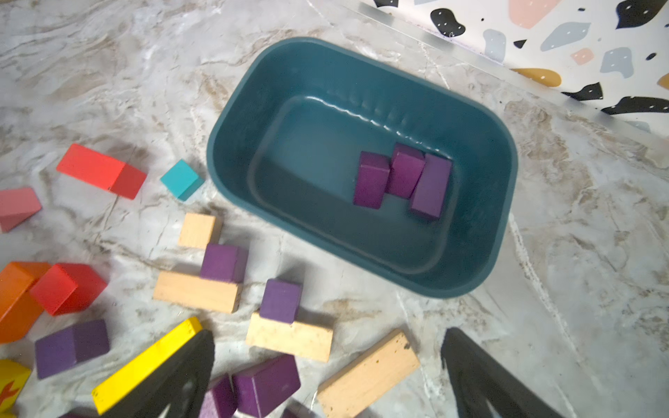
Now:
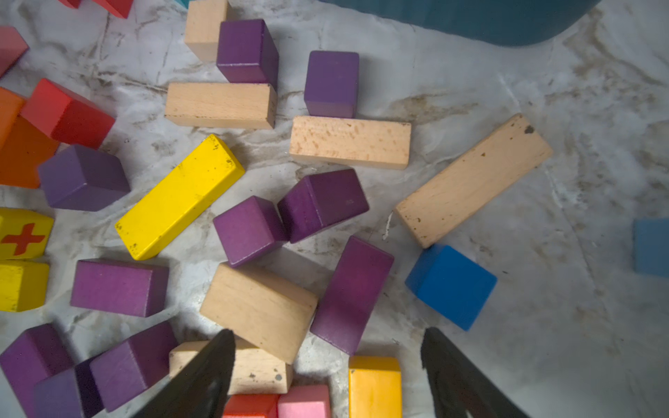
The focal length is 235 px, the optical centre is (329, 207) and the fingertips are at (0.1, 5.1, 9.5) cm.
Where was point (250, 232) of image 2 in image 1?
out of view
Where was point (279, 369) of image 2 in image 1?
out of view
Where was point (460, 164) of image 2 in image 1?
[362, 367]
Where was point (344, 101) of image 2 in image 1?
[287, 314]
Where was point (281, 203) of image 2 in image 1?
[234, 377]
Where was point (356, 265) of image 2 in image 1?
out of view
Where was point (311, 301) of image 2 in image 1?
out of view
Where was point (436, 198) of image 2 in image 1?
[344, 391]
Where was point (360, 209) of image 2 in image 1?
[293, 389]
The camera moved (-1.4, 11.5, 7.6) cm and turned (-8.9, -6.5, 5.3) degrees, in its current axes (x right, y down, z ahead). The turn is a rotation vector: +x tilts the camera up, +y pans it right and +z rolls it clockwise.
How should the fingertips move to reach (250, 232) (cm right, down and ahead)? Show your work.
Match in image 1: out of view, so can't triangulate
Depth: about 13.3 cm
Right of the camera = (x - centre x) * depth / focal length = (250 - 329) * 13.3 / 235 = -4.5 cm
Down from the camera = (y - centre y) * depth / focal length = (232 - 207) * 13.3 / 235 = 1.4 cm
From the fingertips = (right, down, depth) - fingertips = (-4.5, 1.4, 13.3) - (0.1, 5.1, 9.5) = (-4.6, -3.7, 3.8) cm
Between the fingers? no
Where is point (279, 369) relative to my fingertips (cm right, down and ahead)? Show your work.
Match in image 1: out of view, so can't triangulate
Depth: about 13.8 cm
Right of the camera: about -3.0 cm
Down from the camera: about 8.9 cm
From the fingertips = (right, down, depth) - fingertips = (-3.0, 8.9, 13.8) - (0.1, 5.1, 9.5) = (-3.1, 3.8, 4.3) cm
Between the fingers? no
